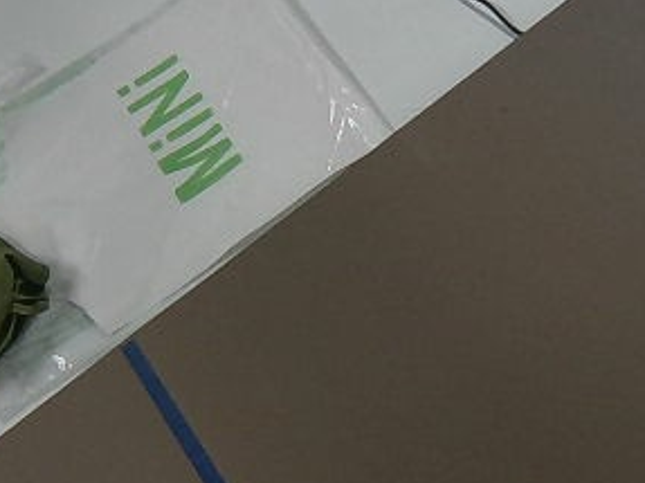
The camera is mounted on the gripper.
Looking through the camera, the spot at pixel x=544, y=34 is about 25.8 inches away.
The spot at pixel x=39, y=28 sits 39.7 inches from the camera.
The camera is separated from the spot at pixel x=358, y=149 by 31.3 inches.
